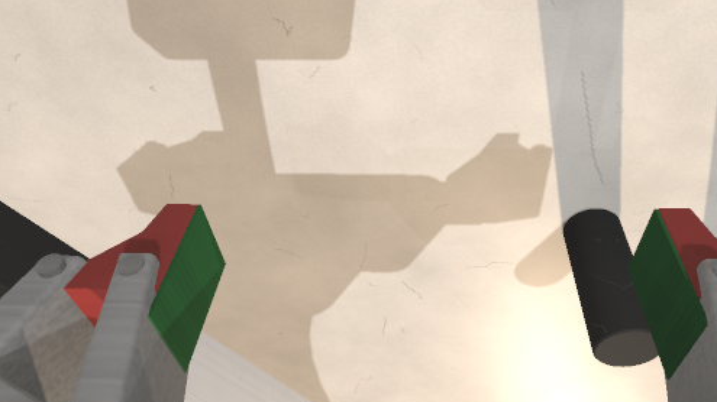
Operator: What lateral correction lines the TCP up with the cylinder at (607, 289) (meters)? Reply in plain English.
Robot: Close to 0.064 m right.
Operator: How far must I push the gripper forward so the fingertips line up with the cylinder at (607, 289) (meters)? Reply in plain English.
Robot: The cylinder at (607, 289) is 0.031 m ahead.
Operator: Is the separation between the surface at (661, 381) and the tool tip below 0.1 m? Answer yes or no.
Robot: no
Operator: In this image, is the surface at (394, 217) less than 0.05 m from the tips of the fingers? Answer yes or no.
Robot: no
